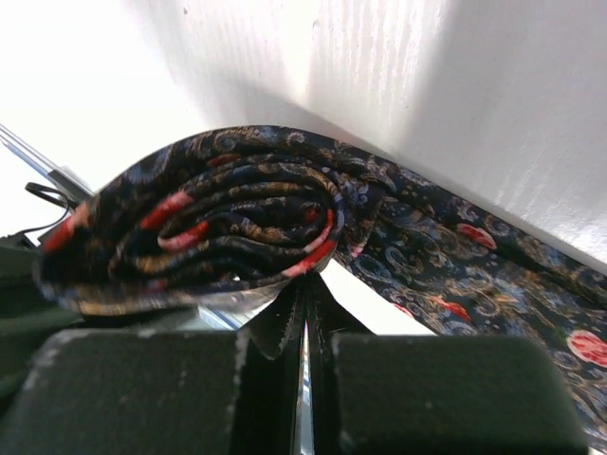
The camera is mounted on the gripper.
The flattened coil located at (219,224) lies at roughly 14.1 cm from the camera.
The distance between the lens and the spot at pixel (471,310) is 13.0 cm.
From the look of it, the spot at pixel (559,277) is 10.9 cm from the camera.
The spot at pixel (132,321) has a depth from the camera of 13.8 cm.
